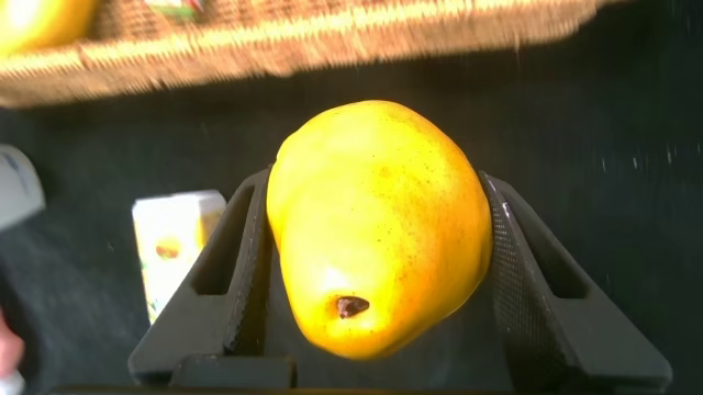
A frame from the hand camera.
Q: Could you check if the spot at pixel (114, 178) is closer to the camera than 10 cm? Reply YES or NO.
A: NO.
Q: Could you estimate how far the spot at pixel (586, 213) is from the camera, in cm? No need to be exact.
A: 22 cm.
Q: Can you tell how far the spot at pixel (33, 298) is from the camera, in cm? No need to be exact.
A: Looks like 26 cm.
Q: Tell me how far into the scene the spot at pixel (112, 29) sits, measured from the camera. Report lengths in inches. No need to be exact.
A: Close to 9 in.
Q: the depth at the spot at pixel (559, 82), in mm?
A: Looks like 211 mm.
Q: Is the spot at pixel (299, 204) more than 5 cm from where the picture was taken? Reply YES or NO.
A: YES.
